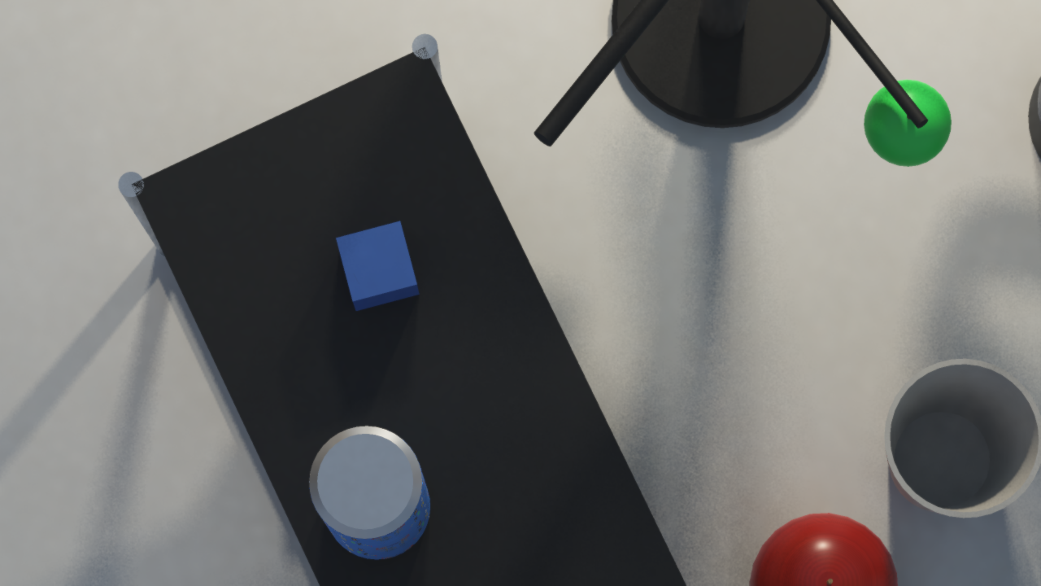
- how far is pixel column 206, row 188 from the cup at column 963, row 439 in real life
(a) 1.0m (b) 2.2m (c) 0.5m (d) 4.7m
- c
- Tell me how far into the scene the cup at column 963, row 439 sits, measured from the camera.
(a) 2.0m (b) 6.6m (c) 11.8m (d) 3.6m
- a
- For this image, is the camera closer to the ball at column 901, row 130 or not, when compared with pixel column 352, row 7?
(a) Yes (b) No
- a
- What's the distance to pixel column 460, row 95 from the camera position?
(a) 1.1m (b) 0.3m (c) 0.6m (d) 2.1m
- d
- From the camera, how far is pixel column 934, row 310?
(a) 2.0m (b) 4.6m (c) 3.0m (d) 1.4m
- a
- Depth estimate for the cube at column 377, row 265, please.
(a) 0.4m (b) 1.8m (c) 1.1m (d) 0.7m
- b
